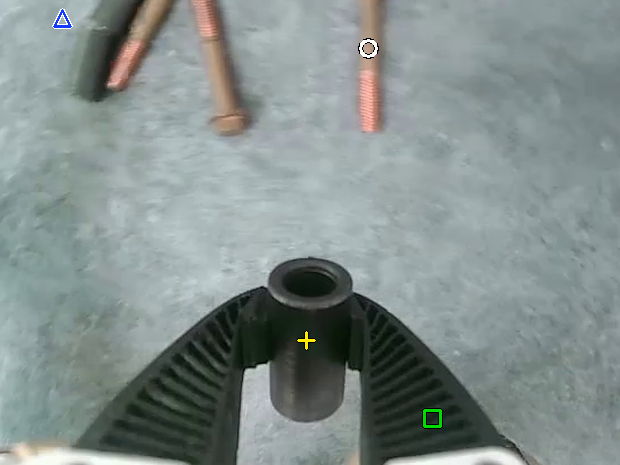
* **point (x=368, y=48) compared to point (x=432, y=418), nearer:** point (x=432, y=418)
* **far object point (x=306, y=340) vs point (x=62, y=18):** point (x=62, y=18)
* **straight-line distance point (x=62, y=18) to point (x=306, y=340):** 0.240 m
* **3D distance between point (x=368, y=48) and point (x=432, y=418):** 0.190 m
